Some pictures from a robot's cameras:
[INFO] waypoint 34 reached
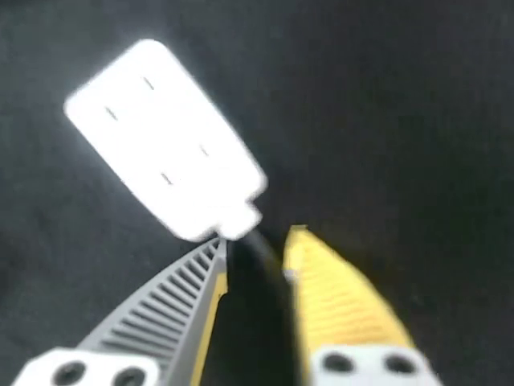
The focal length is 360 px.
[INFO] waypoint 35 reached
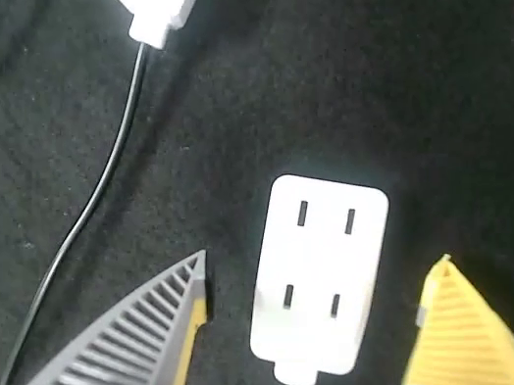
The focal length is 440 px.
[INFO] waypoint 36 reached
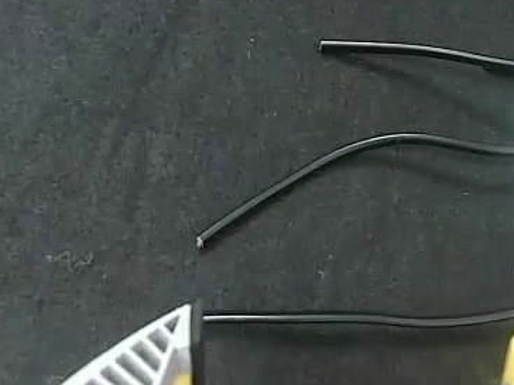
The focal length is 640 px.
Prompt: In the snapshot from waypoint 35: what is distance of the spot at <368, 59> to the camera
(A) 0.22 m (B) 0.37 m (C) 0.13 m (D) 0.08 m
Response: (C) 0.13 m

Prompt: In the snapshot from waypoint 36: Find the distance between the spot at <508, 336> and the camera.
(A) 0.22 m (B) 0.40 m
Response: (A) 0.22 m

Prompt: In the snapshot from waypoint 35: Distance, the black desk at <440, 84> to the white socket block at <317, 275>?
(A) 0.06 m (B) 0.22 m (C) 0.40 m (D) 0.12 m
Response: (A) 0.06 m

